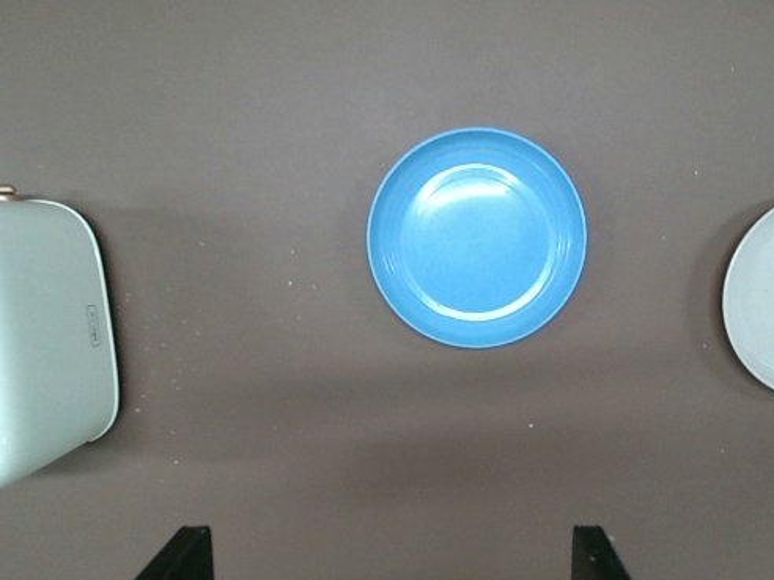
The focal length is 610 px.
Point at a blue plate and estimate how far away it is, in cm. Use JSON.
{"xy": [479, 216], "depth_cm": 56.7}
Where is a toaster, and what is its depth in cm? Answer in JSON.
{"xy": [13, 263], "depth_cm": 45.1}
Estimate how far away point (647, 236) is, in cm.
57.5
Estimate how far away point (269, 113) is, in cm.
56.4
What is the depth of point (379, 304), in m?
0.585
